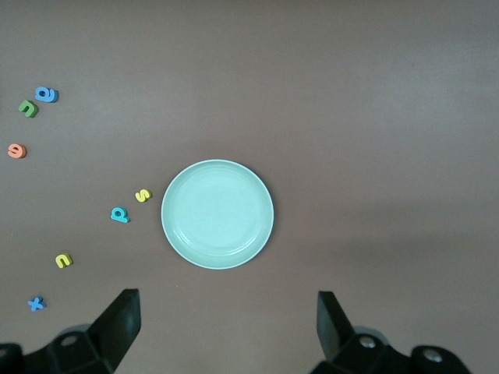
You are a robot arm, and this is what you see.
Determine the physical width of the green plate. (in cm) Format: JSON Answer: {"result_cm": 20.0}
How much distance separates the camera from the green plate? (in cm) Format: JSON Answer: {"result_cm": 55.4}
